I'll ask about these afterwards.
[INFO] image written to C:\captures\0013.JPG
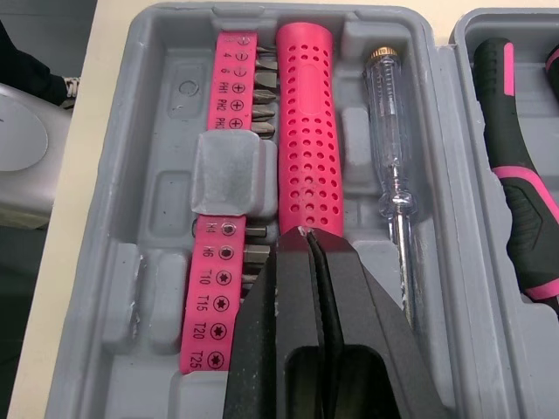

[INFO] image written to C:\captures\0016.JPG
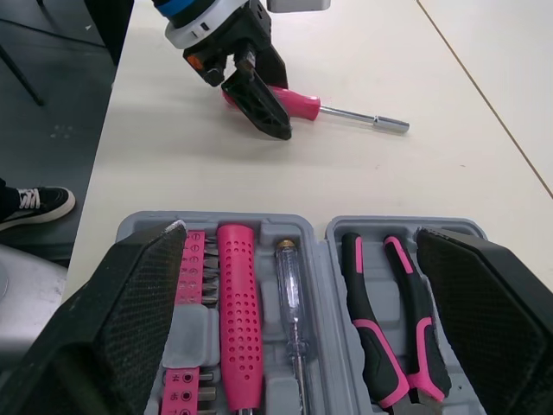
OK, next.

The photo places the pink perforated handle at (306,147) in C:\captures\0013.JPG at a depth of 0.116 m.
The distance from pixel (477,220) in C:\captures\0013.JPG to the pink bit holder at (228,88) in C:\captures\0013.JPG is 0.098 m.
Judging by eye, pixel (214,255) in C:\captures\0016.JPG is 0.206 m from the camera.
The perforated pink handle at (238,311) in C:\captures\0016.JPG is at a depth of 0.182 m.
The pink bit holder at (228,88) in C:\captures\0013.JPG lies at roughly 0.128 m from the camera.
